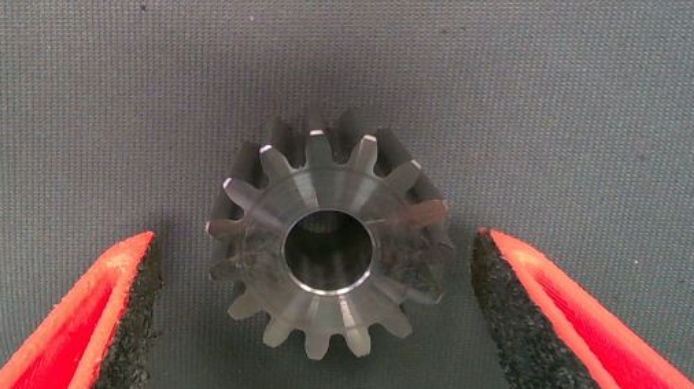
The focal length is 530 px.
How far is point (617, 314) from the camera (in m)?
0.115
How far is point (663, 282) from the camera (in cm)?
11.4
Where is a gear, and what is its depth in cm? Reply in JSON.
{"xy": [328, 221], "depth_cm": 10.2}
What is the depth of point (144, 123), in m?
0.111
